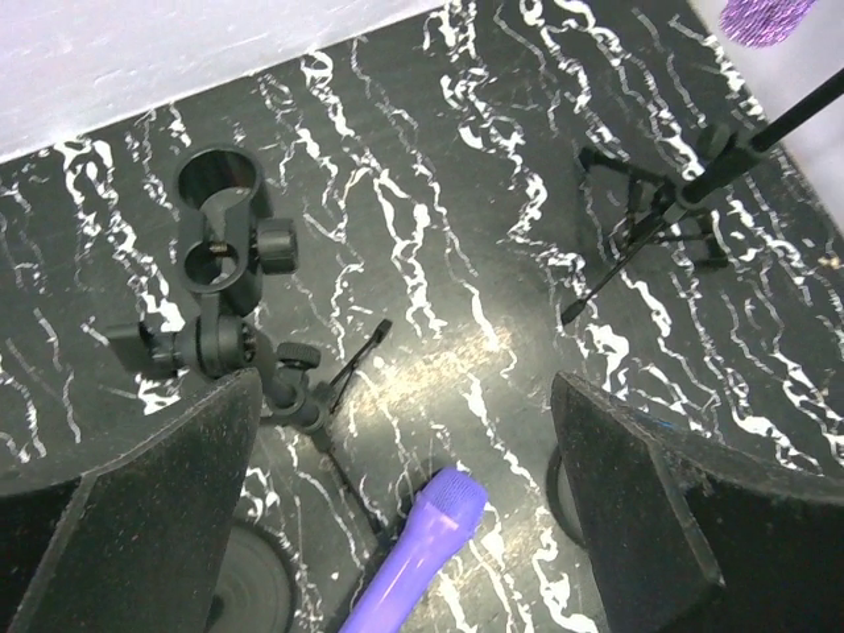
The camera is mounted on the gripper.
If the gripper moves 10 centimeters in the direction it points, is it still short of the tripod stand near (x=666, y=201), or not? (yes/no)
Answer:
Yes.
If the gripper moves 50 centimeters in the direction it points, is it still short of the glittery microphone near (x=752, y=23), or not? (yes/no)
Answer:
No.
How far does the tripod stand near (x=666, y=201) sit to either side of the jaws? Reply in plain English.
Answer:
18.2 centimeters right, roughly.
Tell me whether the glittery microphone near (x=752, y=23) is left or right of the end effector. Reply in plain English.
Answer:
It's right for the glittery microphone near (x=752, y=23).
